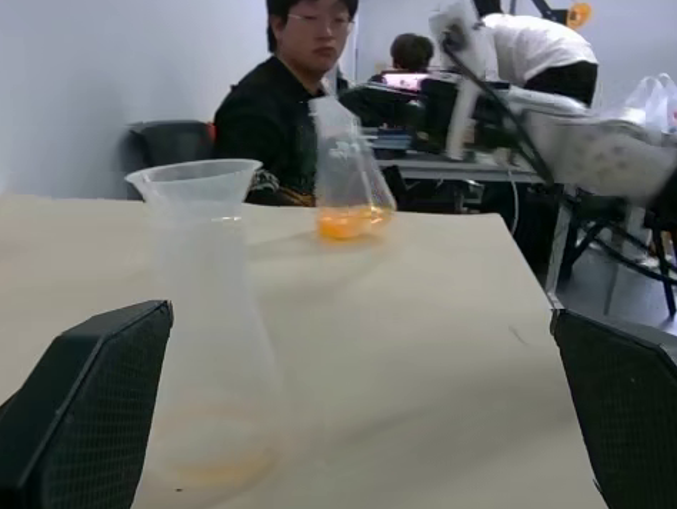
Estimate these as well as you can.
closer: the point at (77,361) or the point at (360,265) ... point at (77,361)
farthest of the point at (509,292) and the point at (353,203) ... point at (353,203)
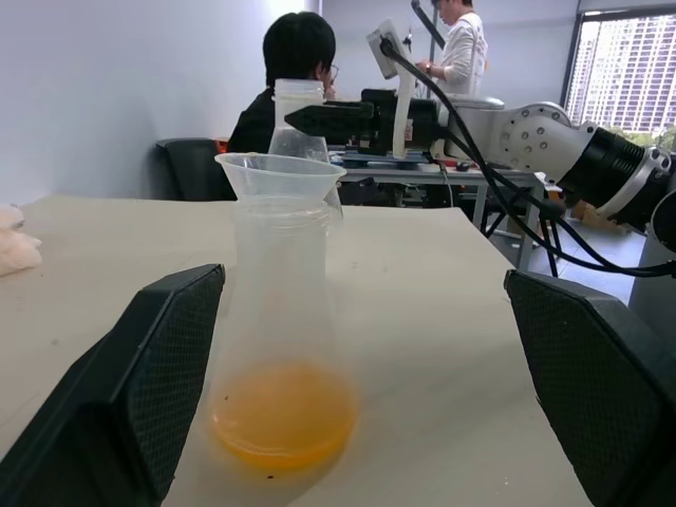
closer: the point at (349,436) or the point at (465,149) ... point at (349,436)
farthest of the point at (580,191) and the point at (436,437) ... point at (580,191)
